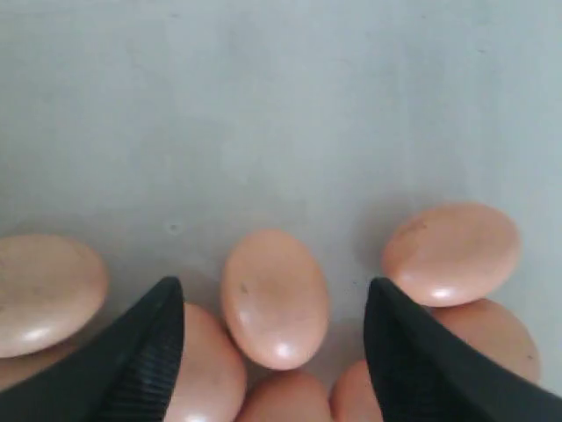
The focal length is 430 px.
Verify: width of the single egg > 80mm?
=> No
